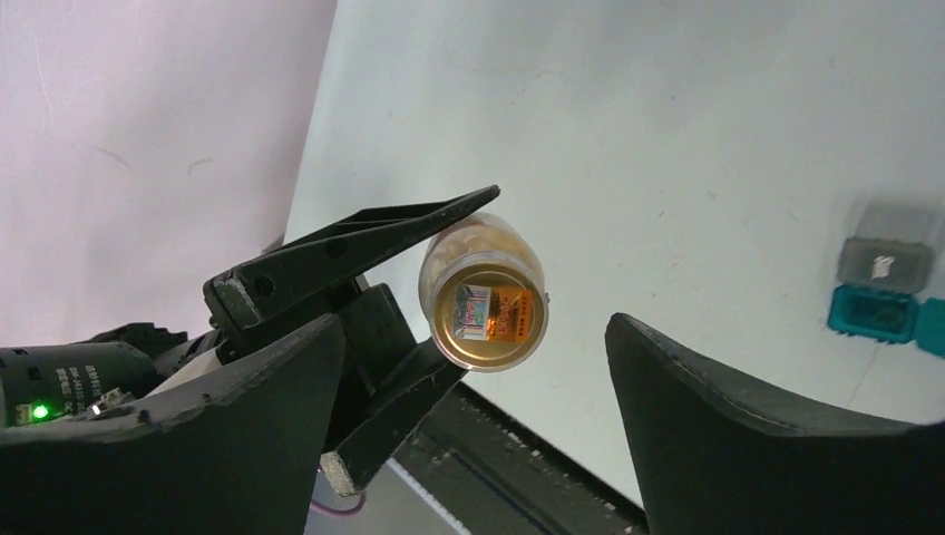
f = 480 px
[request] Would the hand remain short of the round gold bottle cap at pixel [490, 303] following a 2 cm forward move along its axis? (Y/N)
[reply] N.
